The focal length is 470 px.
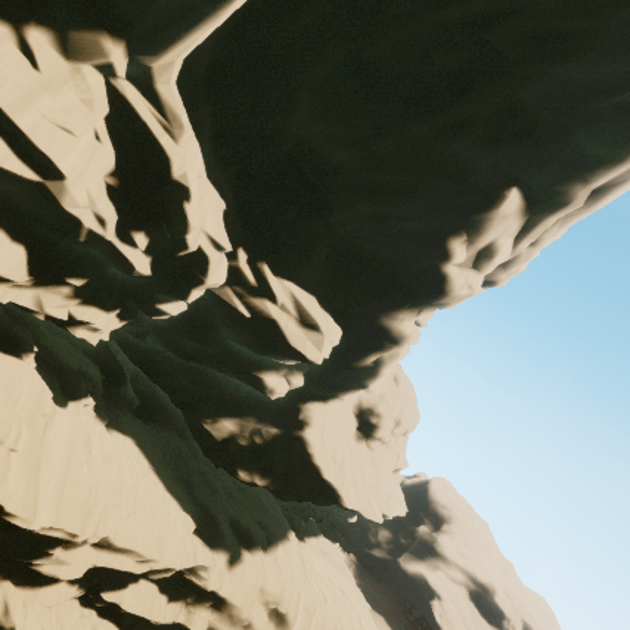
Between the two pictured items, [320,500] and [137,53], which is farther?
[320,500]

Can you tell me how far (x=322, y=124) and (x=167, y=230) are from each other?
9.58 m

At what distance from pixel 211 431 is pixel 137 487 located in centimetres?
587

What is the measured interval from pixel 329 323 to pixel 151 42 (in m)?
13.8

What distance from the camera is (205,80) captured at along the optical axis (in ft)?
46.3

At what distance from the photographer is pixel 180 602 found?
20812 mm

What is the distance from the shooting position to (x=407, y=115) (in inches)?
726

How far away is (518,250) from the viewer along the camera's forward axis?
87.8 feet

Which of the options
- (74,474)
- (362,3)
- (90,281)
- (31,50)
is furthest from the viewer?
(362,3)

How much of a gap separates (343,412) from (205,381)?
903 cm

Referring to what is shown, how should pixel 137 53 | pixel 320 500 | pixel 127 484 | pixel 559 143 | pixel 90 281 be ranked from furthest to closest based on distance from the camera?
pixel 320 500, pixel 559 143, pixel 127 484, pixel 90 281, pixel 137 53

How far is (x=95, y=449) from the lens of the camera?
1671 centimetres

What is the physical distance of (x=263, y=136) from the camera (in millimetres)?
18712

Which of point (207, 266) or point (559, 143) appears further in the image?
point (559, 143)

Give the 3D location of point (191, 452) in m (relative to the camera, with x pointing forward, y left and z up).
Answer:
(30.65, 8.29, -9.00)

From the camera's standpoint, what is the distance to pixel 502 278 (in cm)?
2860

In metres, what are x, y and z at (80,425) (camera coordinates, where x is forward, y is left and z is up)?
(16.60, 8.70, -4.08)

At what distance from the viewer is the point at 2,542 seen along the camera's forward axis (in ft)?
42.4

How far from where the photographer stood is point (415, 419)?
35.4 meters

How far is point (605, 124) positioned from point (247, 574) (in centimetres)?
2573

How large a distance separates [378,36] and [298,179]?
5.85 m

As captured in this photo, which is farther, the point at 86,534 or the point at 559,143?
the point at 559,143

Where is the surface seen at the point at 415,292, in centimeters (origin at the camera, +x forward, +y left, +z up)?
(2419, -479, 115)
